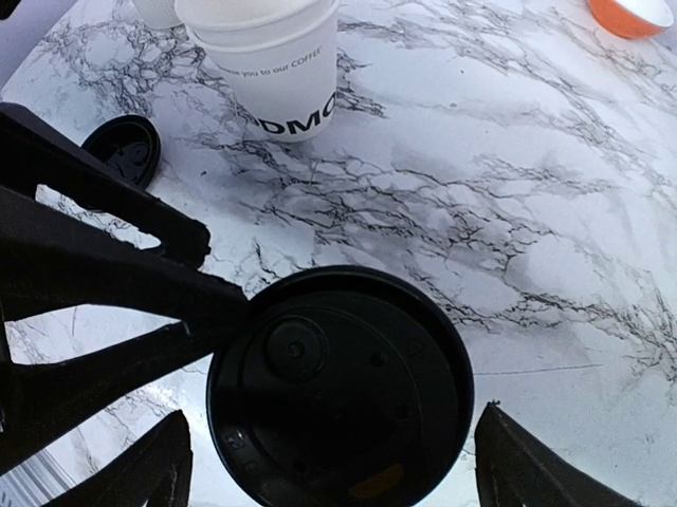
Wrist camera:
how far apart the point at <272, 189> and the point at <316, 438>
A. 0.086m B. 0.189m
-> B
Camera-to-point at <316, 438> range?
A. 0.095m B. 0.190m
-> A
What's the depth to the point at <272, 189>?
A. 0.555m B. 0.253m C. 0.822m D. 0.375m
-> B
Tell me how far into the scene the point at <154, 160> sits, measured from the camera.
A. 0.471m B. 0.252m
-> B
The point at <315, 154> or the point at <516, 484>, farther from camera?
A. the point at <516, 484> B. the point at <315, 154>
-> B
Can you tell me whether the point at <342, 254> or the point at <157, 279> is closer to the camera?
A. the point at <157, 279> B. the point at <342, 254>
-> A
